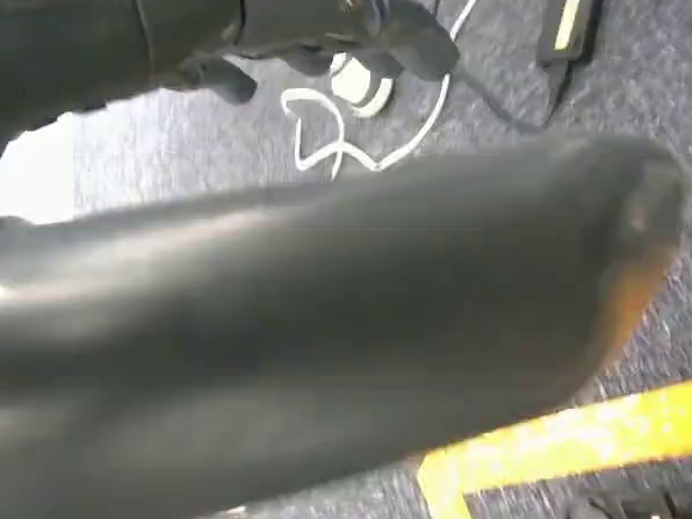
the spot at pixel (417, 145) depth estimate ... 77 cm
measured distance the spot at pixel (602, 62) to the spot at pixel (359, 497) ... 67 cm
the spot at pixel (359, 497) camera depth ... 75 cm
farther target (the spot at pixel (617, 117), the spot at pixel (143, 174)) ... the spot at pixel (143, 174)
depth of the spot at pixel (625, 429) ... 52 cm
